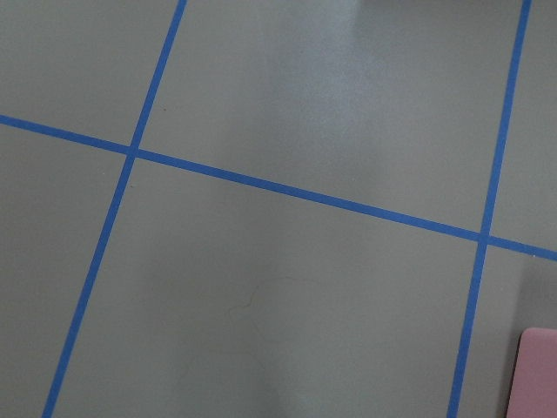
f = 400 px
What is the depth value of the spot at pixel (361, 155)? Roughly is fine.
45 cm.

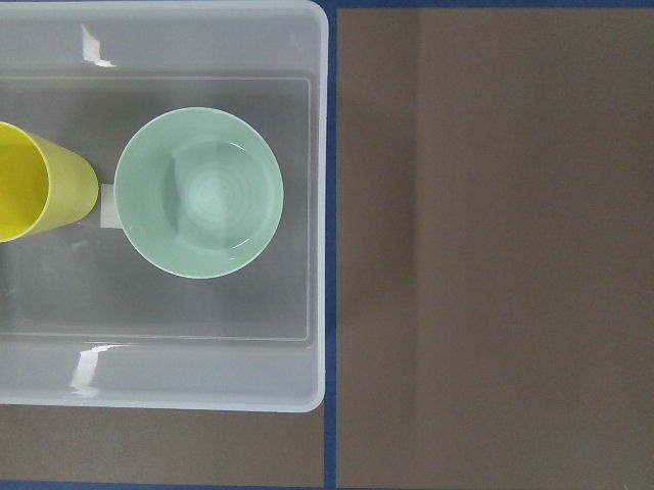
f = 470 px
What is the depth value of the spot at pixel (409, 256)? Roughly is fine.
38 cm.

